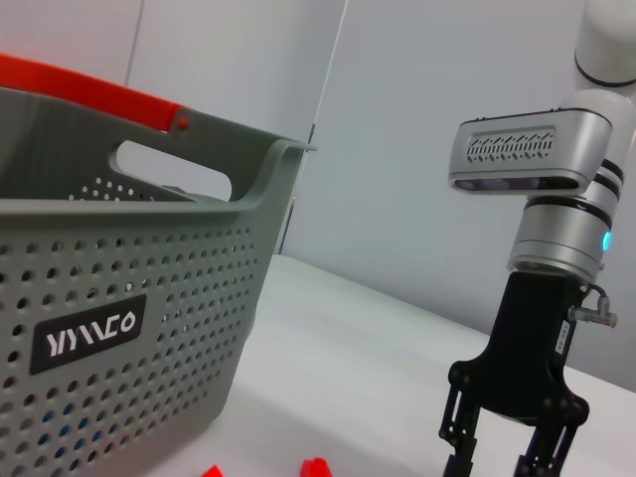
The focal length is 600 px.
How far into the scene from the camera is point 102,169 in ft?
1.564

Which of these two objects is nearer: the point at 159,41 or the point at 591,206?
the point at 591,206

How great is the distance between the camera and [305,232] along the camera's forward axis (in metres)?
0.928

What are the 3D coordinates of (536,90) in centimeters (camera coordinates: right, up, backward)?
(28.8, 19.5, -78.4)

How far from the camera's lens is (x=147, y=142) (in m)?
0.459

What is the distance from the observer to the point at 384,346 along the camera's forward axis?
2.157 ft

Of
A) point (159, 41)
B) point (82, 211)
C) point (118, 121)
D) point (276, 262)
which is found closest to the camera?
point (82, 211)

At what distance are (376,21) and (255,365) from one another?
1.796 ft

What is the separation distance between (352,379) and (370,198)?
0.389m

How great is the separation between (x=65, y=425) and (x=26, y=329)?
5.6 centimetres

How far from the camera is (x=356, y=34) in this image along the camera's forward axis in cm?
86.2

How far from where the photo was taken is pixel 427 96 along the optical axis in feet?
2.739

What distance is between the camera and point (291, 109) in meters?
0.828

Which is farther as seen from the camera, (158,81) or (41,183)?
(158,81)

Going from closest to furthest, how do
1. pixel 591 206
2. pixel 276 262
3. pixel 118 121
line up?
pixel 591 206 < pixel 118 121 < pixel 276 262

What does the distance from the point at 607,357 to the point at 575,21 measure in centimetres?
43.0

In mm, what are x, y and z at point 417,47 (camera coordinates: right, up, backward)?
(145, 268, -832)

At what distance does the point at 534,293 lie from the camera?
13.54 inches

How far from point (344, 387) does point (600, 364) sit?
1.463ft

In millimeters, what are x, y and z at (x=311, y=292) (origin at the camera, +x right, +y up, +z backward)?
(0, -65, -785)

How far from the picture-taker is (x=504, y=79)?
0.796 meters

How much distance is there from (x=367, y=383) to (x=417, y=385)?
0.189ft

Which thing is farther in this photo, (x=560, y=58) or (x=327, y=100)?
(x=327, y=100)
